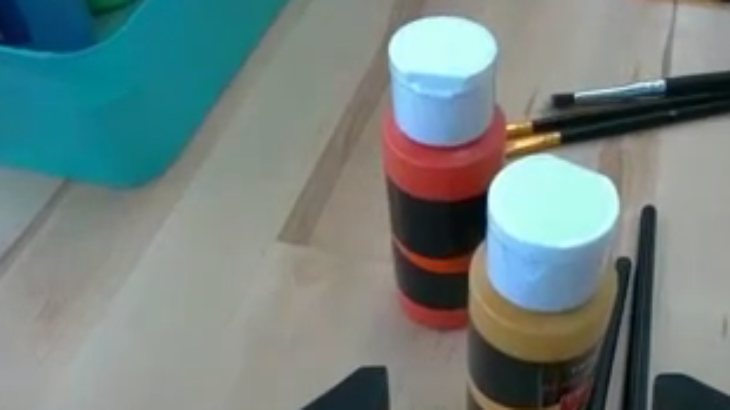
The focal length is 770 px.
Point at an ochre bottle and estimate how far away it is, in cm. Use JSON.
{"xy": [545, 272], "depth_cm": 15.8}
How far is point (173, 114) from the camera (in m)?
0.296
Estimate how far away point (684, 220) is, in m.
0.278
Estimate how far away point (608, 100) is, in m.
0.321
